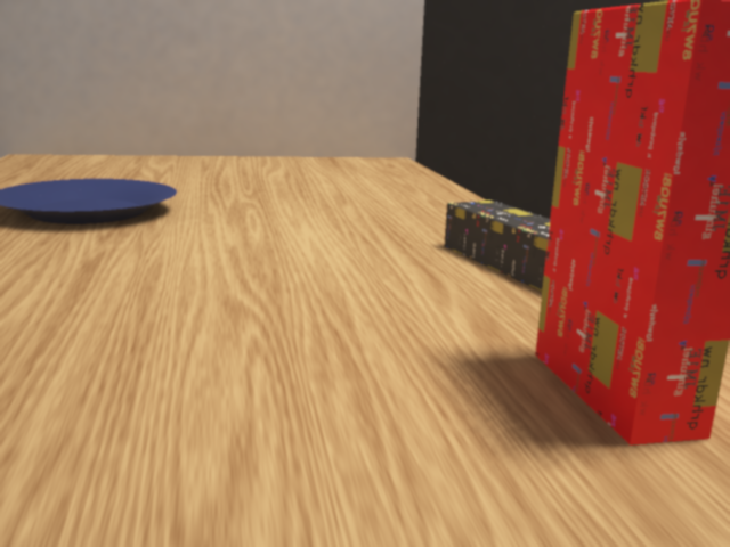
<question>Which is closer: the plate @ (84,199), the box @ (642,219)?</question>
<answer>The box</answer>
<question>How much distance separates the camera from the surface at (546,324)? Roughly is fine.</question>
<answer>Roughly 363 millimetres</answer>
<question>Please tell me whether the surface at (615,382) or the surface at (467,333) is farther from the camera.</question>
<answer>The surface at (467,333)</answer>
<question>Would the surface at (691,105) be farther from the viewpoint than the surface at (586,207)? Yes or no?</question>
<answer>No</answer>
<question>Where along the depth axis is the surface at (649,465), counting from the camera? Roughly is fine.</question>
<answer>Roughly 278 millimetres</answer>
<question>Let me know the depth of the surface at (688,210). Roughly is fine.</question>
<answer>Roughly 264 millimetres</answer>
